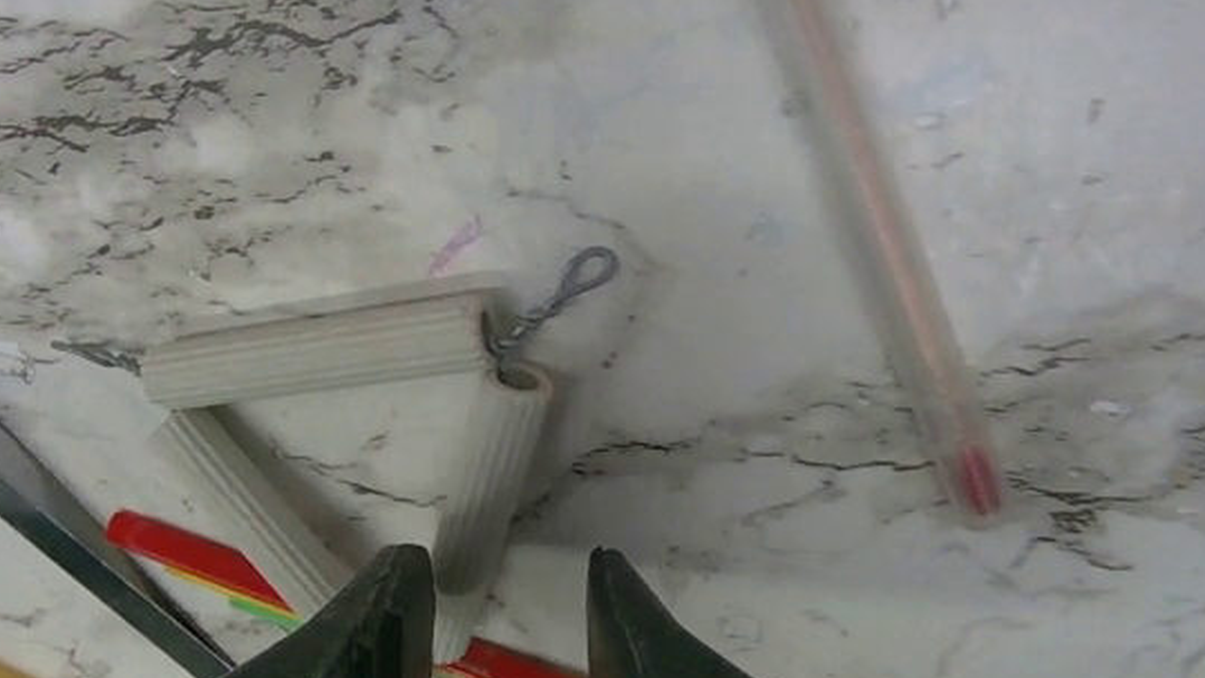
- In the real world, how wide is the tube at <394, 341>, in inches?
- approx. 0.4 inches
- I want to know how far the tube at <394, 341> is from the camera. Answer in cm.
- approx. 13.9 centimeters
